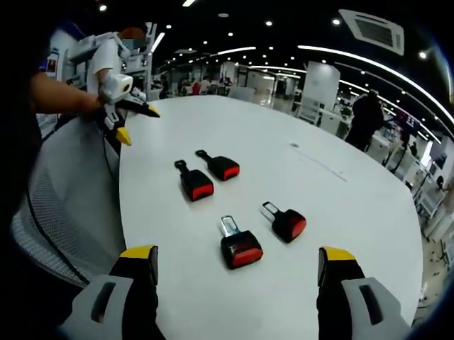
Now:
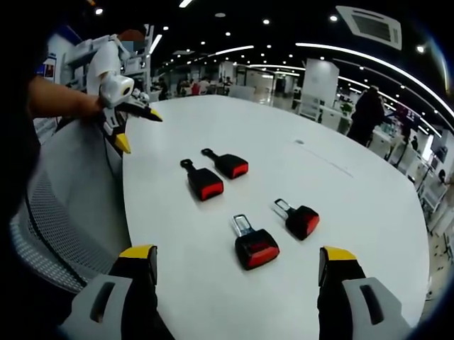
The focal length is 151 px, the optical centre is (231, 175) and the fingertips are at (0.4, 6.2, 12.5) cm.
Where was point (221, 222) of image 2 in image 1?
[210, 223]
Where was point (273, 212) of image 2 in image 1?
[261, 214]
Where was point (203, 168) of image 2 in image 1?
[195, 170]
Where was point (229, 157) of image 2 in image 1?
[222, 159]
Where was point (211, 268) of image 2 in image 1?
[198, 266]
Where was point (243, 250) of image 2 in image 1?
[228, 250]
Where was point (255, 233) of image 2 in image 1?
[240, 234]
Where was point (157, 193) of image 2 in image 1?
[150, 193]
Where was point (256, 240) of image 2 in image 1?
[241, 241]
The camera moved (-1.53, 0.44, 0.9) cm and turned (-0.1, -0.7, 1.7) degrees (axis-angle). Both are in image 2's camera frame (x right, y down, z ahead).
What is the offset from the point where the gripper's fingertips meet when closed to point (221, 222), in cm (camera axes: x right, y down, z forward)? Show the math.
Same point in image 1: (210, 223)
Lens distortion: small
Corrected for the turn = (210, 223) rotated by (0.1, 0.7, -1.7) degrees = (213, 223)
Shift in x = 213 - 221 = -8 px, too small to triangulate
Depth by eye ≈ 24.2 cm
Right of the camera ≈ -1.7 cm
Down from the camera ≈ 7.9 cm
Offset = (right, down, depth) - fingertips = (-1.7, 7.9, 24.2) - (0.4, 6.2, 12.5) = (-2.1, 1.7, 11.7) cm
Between the fingers? no
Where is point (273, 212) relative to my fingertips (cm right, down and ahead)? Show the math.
Same point in image 1: (261, 214)
Lens distortion: small
Corrected for the turn = (261, 214) rotated by (0.1, 0.7, -1.7) degrees = (264, 213)
Shift in x = 264 - 273 = -9 px, too small to triangulate
Depth by eye ≈ 26.7 cm
Right of the camera ≈ 7.7 cm
Down from the camera ≈ 6.8 cm
Offset = (right, down, depth) - fingertips = (7.7, 6.8, 26.7) - (0.4, 6.2, 12.5) = (7.3, 0.6, 14.2) cm
Between the fingers? no
